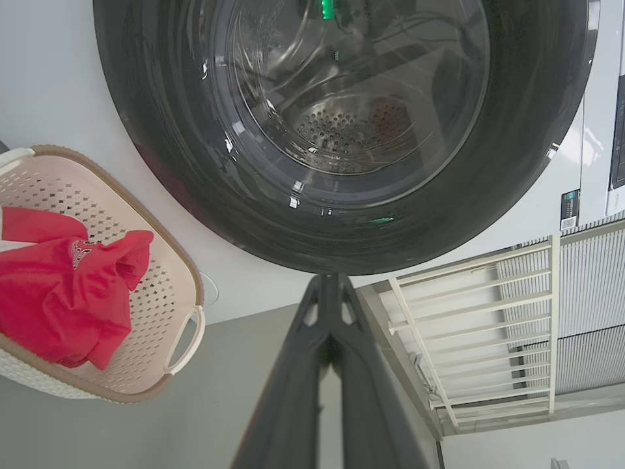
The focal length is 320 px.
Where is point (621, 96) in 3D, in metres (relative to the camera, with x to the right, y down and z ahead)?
(0.352, -0.160, 0.324)

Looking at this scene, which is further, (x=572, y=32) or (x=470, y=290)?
(x=470, y=290)

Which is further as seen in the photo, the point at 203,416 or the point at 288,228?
the point at 203,416

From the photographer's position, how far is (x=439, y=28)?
302 mm

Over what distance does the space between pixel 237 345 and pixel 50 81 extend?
0.623 metres

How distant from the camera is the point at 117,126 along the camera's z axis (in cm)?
41.3

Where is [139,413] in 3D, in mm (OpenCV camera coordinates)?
(-278, 289, 509)

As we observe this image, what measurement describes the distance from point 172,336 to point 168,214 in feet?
0.616

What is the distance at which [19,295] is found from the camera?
0.354 meters

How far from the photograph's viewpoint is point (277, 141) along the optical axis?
401mm

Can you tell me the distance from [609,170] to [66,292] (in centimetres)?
68.4

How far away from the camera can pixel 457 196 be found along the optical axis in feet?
1.278

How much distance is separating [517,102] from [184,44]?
13.99 inches

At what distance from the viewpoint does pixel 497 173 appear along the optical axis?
0.354 m

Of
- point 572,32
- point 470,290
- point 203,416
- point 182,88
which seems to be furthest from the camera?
point 470,290

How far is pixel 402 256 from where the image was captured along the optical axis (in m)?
0.441

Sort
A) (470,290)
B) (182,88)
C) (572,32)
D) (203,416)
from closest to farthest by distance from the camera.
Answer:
(572,32), (182,88), (203,416), (470,290)

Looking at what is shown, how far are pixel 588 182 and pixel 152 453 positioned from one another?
781 mm

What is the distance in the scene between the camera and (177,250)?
47.7 cm

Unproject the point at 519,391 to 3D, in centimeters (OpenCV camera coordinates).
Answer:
(175.8, 133.1, 243.8)

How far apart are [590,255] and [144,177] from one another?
2359 millimetres

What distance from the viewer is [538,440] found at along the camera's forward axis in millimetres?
2404

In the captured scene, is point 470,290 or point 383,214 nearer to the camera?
point 383,214
